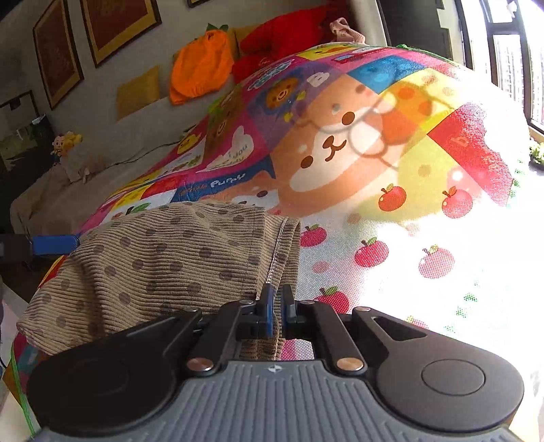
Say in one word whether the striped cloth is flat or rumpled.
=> rumpled
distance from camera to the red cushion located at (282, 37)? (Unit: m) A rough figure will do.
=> about 0.74 meters
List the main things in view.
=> striped cloth, cartoon-print mat, sofa, cushions, picture frames, window, black gripper
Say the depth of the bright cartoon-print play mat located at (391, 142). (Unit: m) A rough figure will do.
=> about 0.25 meters
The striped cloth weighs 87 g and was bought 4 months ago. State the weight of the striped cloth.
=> 87 g
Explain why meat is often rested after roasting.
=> Resting lets the juices settle back through the meat, so less is lost when it is carved.
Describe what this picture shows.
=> A black gripper is in front of a grey striped cloth lying on a colourful cartoon-print mat, with a sofa, cushions and framed pictures behind.
